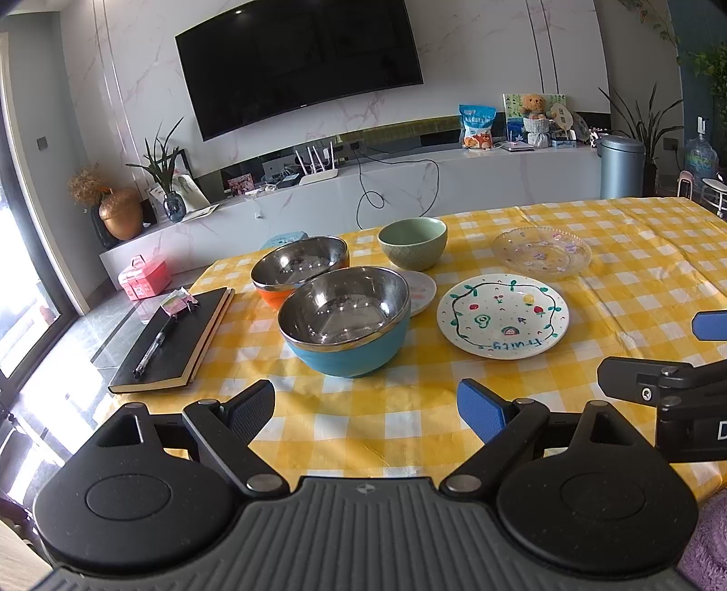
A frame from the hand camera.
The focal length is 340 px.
Which is closer: the black notebook located at (175, 339), the spot at pixel (310, 106)? -> The black notebook located at (175, 339), it seems.
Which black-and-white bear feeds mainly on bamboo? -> The giant panda
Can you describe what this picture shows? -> A black robot gripper reaches over a table set with bowls, plates and a notebook, in a room with a large television on a marble-patterned wall.
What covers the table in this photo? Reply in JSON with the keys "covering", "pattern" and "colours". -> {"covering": "tablecloth", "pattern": "checked", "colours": ["yellow", "white"]}
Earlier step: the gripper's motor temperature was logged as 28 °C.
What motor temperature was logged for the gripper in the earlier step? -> The logged motor temperature was 28 °C.
Distance, the spot at pixel (326, 371) to the black notebook located at (175, 339)? A rough figure will do. -> I get 10 inches.
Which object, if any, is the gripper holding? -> The gripper isn't holding anything.
